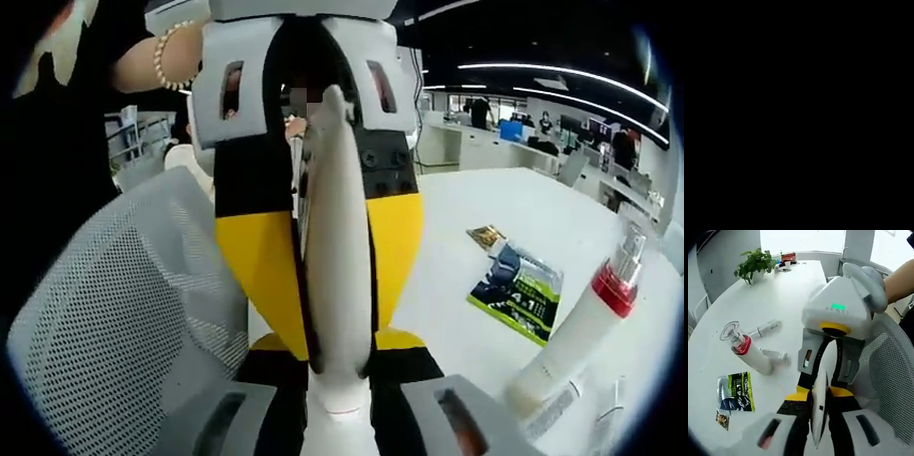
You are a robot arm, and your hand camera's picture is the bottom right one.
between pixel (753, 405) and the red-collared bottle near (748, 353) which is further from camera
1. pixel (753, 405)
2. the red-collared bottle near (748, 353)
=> 1
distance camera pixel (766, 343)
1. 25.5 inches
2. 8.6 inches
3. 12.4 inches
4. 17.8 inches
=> 3
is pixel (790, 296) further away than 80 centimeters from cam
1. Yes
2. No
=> 2
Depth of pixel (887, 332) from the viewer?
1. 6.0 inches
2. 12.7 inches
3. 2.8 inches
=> 1
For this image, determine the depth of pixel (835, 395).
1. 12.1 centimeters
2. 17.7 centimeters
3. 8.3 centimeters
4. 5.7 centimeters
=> 3
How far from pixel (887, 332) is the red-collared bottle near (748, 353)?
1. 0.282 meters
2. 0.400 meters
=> 1
